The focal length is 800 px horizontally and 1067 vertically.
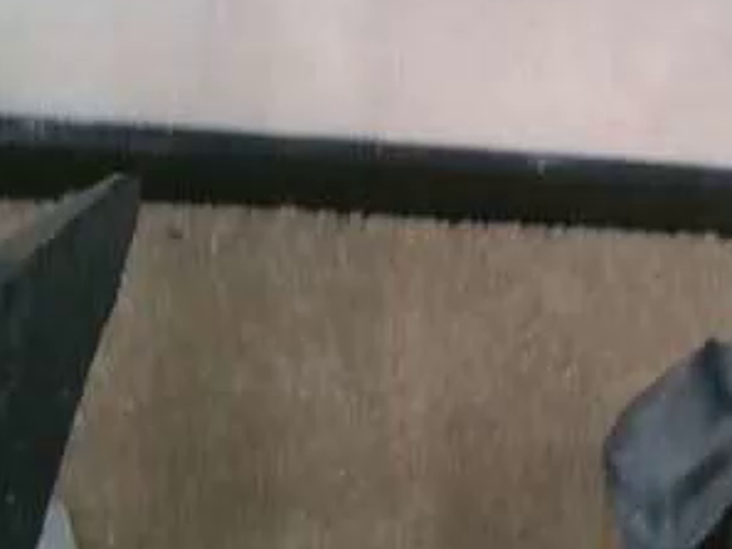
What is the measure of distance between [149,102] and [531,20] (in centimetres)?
20.8

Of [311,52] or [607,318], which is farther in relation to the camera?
[607,318]

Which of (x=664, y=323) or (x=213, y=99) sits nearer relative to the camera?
(x=213, y=99)

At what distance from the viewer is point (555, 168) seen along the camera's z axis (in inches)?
19.97

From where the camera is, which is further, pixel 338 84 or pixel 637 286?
pixel 637 286

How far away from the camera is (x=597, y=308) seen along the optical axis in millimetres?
527

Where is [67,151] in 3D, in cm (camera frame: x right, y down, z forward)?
(-16.5, -5.2, 44.3)

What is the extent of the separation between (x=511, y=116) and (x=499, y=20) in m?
0.068

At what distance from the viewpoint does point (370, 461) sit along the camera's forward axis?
0.457 metres

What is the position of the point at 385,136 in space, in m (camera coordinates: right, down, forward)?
(0.012, -0.062, 0.473)

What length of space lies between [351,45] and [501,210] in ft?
0.522

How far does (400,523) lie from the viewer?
1.470ft

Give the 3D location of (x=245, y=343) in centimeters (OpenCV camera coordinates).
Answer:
(-6.9, 2.9, 46.6)

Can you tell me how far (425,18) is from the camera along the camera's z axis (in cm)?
40.6

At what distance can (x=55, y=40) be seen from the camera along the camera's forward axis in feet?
1.287

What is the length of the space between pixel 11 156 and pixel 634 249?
400 millimetres

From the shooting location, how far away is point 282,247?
1.618ft

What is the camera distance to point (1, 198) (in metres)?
0.460

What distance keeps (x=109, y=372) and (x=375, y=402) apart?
0.491ft

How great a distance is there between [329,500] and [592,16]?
243 mm

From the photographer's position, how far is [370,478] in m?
0.454
